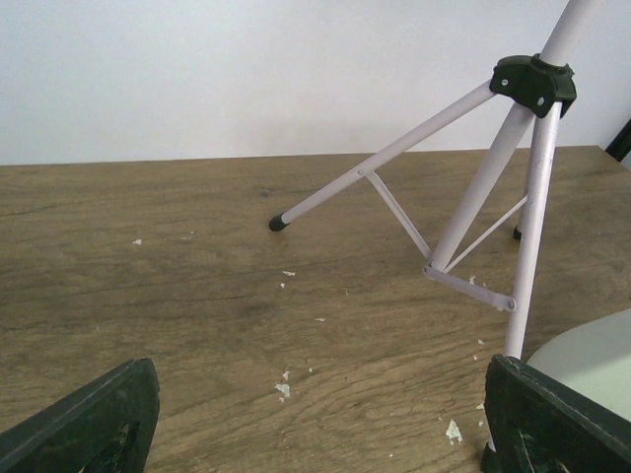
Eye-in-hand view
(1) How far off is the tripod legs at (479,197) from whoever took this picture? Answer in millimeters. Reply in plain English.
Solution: The distance from the camera to the tripod legs at (479,197) is 349 mm.
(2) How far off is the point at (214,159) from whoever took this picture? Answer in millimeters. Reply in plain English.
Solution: The distance from the camera to the point at (214,159) is 593 mm.
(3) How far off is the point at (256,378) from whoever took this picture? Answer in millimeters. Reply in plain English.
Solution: The distance from the camera to the point at (256,378) is 367 mm.
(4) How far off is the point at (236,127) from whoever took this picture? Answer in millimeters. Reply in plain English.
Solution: The distance from the camera to the point at (236,127) is 570 mm.
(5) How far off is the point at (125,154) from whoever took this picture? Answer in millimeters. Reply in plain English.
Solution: The distance from the camera to the point at (125,154) is 554 mm.
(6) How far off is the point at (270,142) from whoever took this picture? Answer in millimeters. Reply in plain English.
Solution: The distance from the camera to the point at (270,142) is 604 mm.
